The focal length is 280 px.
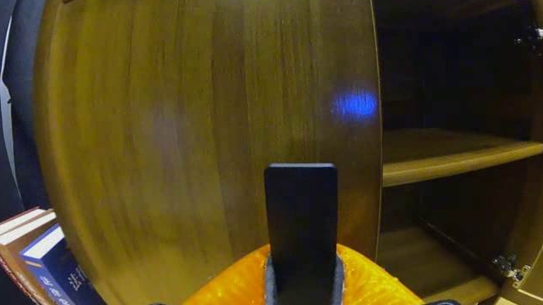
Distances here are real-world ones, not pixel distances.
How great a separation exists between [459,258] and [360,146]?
16.79 inches

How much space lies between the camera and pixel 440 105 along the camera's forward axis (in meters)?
0.419

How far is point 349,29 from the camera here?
0.134 m

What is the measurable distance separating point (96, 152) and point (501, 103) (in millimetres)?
454

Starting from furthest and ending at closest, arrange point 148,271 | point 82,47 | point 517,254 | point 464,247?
point 464,247 → point 517,254 → point 148,271 → point 82,47

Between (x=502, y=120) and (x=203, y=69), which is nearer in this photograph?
(x=203, y=69)

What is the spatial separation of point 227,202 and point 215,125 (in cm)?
5.5

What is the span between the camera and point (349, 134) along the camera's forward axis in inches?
5.69

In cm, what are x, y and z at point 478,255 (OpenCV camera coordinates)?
(32.5, 20.5, 32.1)

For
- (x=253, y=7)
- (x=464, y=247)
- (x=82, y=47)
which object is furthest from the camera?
(x=464, y=247)

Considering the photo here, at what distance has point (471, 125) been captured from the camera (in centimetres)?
33.6

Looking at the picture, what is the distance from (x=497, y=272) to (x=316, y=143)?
15.50 inches

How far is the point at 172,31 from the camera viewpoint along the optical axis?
0.495 ft

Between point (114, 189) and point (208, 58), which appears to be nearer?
point (208, 58)

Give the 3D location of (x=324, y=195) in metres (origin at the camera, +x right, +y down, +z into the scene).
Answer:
(0.024, 0.023, 0.123)

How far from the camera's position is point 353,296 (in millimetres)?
90

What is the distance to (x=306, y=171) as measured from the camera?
0.123m

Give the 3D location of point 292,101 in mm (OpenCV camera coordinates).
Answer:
(12, -32, 148)

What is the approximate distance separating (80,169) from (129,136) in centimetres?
6.7

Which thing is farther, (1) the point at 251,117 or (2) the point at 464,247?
(2) the point at 464,247

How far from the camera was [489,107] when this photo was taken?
29.1 cm

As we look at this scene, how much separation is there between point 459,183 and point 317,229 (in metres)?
0.398

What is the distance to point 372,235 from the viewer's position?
0.157 m
